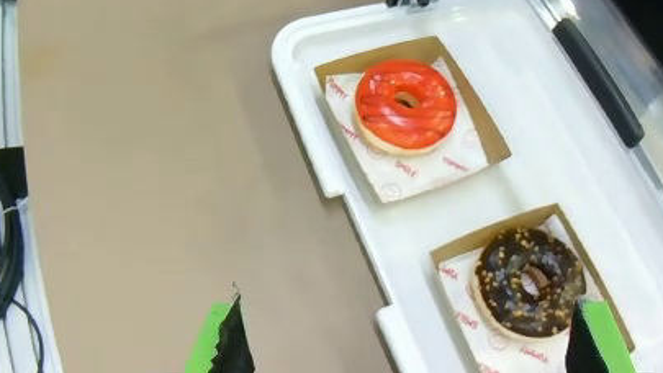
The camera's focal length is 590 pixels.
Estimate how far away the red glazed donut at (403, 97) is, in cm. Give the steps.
Physical span: about 8.9 cm
Edges: (354, 107), (455, 107)
Span in pixels = 455 - 354 = 101 px
Depth = focal length * physical span / span in pixels = 590 * 8.9 / 101 = 52.0 cm
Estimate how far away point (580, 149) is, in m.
0.560
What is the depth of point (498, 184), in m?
0.523
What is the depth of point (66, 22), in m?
0.522
